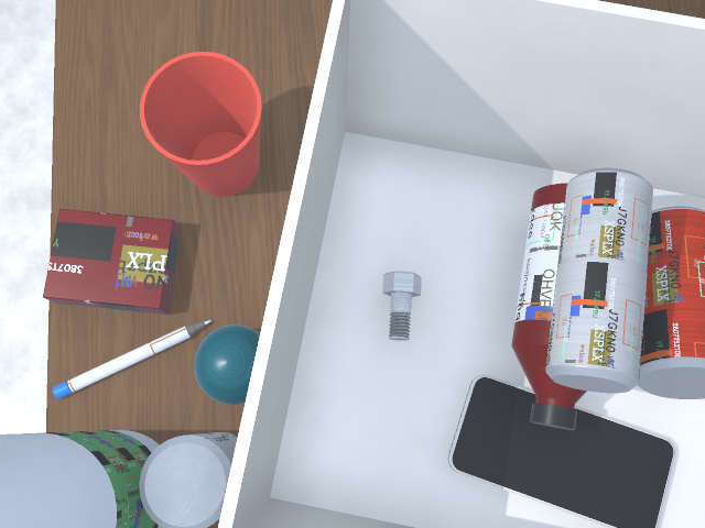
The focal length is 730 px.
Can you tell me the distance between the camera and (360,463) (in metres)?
0.54

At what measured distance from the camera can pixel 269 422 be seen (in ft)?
1.33

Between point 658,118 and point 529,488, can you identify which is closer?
point 658,118

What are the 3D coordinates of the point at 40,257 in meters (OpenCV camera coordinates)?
(-0.566, -0.011, 1.310)

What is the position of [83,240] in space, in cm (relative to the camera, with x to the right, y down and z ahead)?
(-20.1, -1.8, 53.9)

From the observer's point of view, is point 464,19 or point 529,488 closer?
point 464,19

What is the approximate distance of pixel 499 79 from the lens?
1.516ft

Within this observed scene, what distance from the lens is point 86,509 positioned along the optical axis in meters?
0.34

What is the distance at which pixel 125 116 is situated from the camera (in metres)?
0.59

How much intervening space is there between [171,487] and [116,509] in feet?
0.11

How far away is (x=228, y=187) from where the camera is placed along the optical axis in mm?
549

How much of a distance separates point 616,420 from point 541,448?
0.195 ft

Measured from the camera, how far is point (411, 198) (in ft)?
1.90

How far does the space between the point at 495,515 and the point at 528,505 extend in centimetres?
2.5

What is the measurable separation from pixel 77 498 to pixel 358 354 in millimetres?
261

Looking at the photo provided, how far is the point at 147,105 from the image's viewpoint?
484 millimetres
